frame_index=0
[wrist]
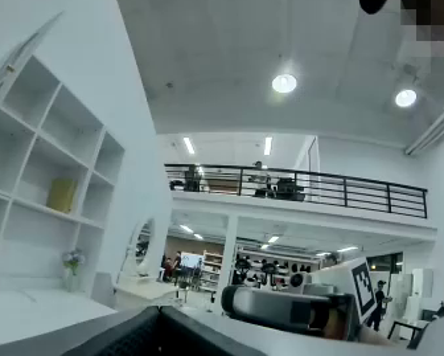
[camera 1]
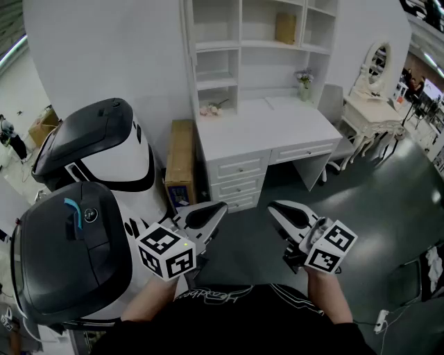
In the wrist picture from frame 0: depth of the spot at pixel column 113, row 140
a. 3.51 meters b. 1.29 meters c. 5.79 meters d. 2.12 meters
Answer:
b. 1.29 meters
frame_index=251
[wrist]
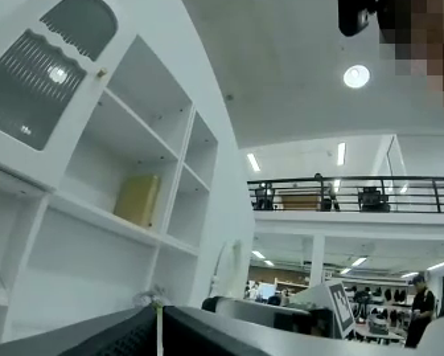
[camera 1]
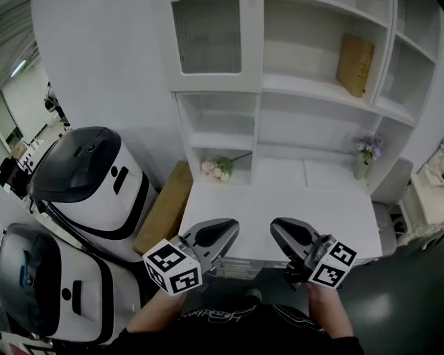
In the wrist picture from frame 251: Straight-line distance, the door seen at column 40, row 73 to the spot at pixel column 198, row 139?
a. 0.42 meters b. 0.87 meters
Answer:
b. 0.87 meters
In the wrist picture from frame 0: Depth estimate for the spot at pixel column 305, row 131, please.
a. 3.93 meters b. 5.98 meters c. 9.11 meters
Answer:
b. 5.98 meters
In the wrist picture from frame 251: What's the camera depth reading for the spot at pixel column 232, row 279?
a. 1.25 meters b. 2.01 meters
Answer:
b. 2.01 meters
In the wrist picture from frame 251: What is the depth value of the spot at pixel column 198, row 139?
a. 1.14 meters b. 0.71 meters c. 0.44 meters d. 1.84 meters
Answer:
a. 1.14 meters
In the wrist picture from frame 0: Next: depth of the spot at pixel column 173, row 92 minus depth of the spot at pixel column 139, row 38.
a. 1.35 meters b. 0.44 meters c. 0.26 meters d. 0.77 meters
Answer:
a. 1.35 meters
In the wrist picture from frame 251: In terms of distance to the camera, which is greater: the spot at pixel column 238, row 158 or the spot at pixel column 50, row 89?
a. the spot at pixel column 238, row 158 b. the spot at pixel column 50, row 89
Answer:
a. the spot at pixel column 238, row 158
